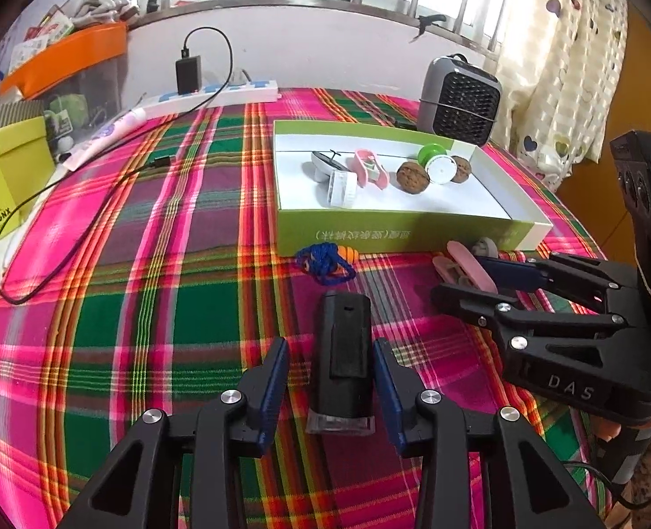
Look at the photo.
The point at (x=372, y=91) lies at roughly fifty-six centimetres from the camera.
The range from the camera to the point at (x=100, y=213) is eighteen centimetres.
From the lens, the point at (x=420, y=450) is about six centimetres away.
